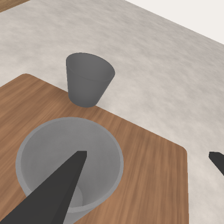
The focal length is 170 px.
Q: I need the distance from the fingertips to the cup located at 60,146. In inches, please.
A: It's 4.3 inches.
